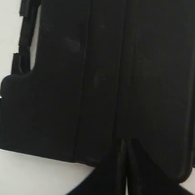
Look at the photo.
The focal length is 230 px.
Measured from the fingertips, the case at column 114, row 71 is 0.136 meters away.
